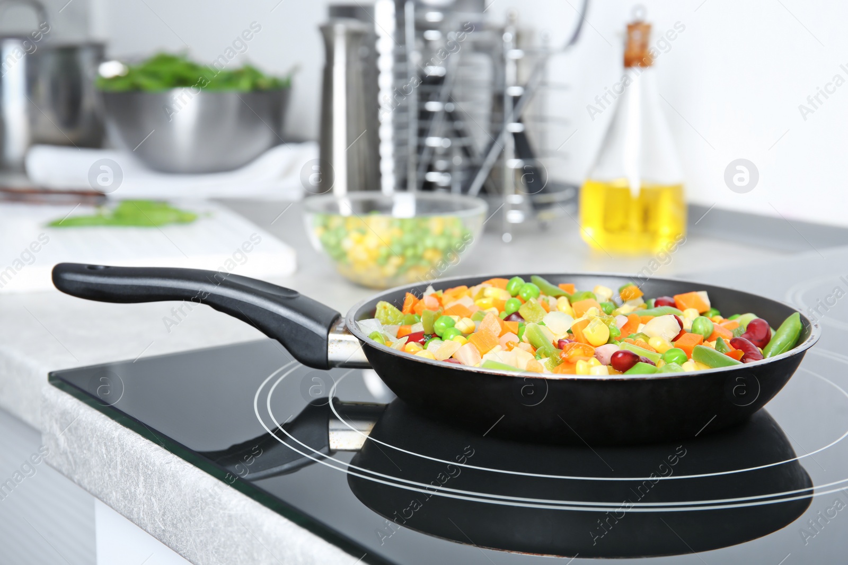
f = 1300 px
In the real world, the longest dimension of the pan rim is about 255mm.
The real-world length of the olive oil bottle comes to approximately 211mm.
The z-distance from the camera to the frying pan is 681mm.
